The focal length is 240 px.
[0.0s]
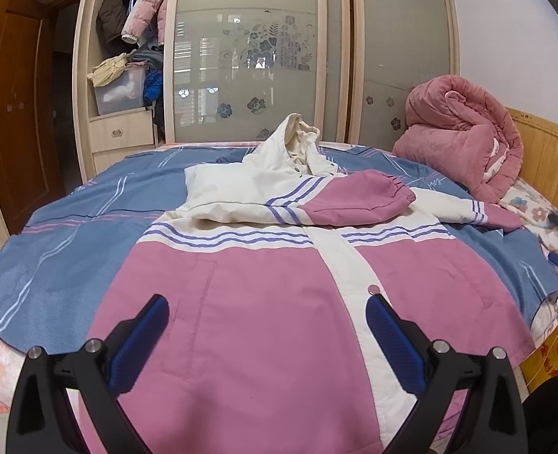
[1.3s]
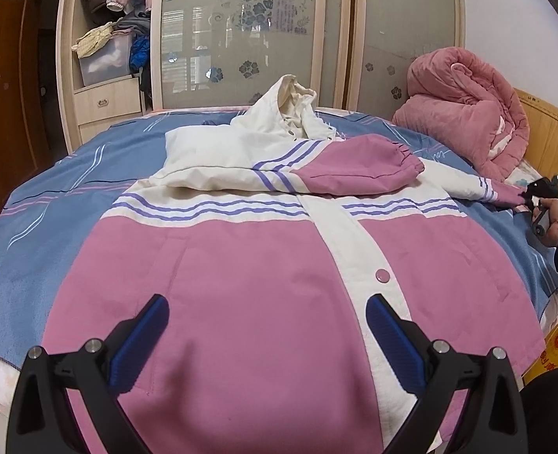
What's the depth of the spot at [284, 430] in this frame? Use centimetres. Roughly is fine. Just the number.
11
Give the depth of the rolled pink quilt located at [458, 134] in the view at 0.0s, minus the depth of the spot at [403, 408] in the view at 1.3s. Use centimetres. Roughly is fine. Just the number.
62
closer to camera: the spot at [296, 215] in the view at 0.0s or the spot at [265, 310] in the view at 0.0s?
spot at [265, 310] in the view at 0.0s
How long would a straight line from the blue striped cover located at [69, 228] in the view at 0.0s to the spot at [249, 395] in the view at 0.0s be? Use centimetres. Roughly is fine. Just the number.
42
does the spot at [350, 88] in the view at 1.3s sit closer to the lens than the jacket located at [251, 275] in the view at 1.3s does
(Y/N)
N.
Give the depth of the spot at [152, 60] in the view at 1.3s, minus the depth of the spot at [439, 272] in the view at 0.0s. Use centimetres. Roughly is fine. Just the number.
52
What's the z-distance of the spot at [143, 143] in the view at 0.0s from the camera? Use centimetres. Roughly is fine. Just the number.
111
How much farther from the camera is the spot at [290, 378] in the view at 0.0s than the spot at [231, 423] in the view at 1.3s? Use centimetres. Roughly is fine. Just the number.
6
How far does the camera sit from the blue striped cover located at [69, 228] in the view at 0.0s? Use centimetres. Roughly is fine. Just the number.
32
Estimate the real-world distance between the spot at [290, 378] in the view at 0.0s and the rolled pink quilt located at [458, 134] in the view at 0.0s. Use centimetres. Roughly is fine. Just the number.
106
